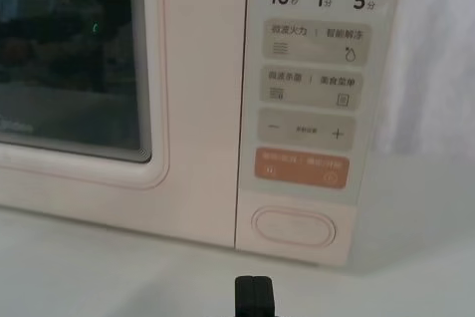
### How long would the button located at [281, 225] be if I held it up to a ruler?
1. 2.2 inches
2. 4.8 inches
1. 2.2 inches

